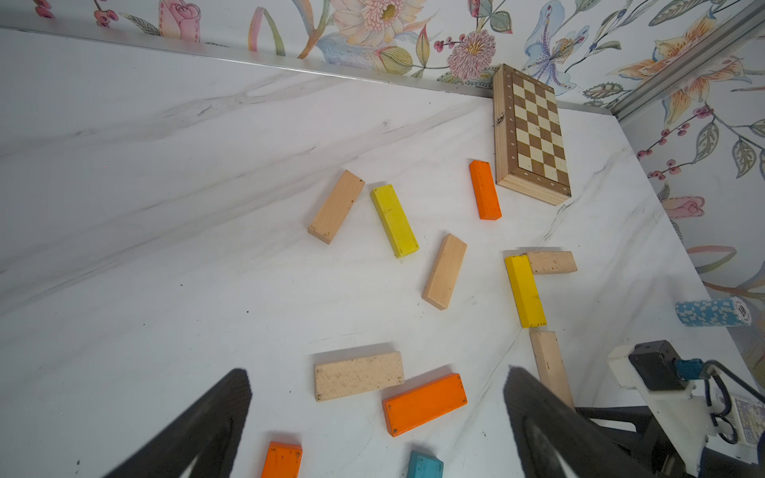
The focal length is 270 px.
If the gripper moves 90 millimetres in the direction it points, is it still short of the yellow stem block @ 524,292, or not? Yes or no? Yes
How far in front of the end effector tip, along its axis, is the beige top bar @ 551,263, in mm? 266
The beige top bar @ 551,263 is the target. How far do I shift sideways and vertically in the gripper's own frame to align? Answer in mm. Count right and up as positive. 249, -124
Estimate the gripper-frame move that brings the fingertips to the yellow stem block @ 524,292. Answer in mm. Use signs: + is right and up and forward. 194, -139, 223
